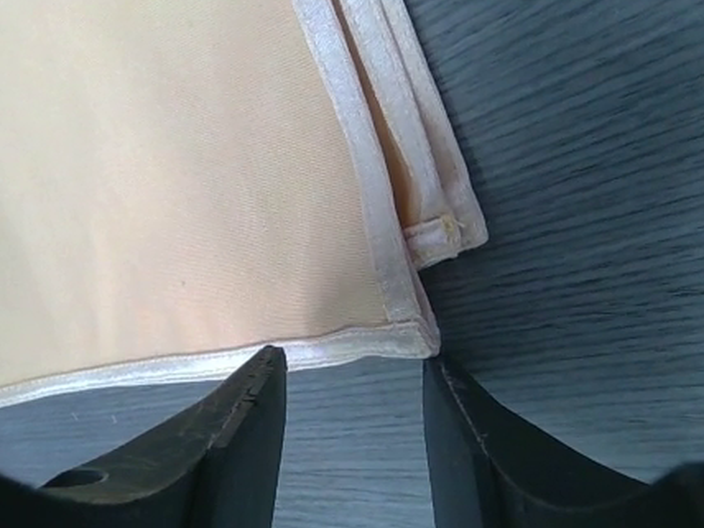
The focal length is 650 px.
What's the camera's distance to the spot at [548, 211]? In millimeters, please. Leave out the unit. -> 120
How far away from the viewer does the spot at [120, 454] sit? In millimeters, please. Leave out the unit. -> 87
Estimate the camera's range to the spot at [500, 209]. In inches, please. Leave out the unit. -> 4.9
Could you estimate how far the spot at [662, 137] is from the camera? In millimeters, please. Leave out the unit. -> 103
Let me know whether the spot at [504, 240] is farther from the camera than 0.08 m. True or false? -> True
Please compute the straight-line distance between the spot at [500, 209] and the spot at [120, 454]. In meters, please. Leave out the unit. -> 0.080
